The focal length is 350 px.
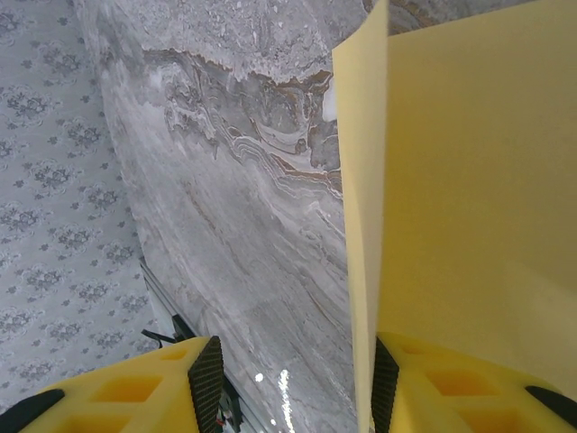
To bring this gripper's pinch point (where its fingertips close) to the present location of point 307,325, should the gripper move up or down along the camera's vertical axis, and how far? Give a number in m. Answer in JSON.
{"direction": "down", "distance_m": 0.031}

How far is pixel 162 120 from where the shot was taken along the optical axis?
1.071ft

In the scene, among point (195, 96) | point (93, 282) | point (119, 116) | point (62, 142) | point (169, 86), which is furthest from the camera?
point (93, 282)

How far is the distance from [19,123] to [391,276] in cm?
63.6

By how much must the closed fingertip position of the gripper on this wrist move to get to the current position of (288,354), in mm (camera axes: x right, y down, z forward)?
(-2, 63, 159)

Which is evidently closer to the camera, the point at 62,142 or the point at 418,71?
the point at 418,71

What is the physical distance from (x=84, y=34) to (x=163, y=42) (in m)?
0.32

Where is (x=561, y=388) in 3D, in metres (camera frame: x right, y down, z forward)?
(0.079, 0.050, 0.101)

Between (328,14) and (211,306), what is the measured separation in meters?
0.32

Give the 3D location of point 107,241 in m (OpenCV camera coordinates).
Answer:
(-0.346, 0.046, 0.666)

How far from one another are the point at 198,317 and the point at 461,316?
1.239ft

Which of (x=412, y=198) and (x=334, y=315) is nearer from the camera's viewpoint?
(x=412, y=198)

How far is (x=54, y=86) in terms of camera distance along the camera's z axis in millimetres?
558

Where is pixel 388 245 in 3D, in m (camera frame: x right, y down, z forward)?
(0.039, 0.011, 0.139)

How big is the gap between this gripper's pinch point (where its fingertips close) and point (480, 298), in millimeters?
65

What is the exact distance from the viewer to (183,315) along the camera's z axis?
0.52 metres

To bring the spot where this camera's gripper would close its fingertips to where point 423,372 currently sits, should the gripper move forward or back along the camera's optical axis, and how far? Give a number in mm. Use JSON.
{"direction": "back", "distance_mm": 24}

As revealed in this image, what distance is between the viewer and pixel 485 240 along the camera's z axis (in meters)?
0.11

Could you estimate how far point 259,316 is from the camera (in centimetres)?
27.7

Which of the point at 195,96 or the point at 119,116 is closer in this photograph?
the point at 195,96

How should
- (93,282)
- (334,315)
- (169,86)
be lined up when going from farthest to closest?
(93,282)
(169,86)
(334,315)

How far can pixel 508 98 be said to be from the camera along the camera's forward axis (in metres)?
0.09

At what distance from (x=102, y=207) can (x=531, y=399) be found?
70.5cm

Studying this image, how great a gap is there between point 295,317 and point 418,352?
15.5 centimetres

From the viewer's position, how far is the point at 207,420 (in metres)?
0.08

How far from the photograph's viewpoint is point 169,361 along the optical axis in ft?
0.24

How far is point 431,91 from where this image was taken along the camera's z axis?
106mm
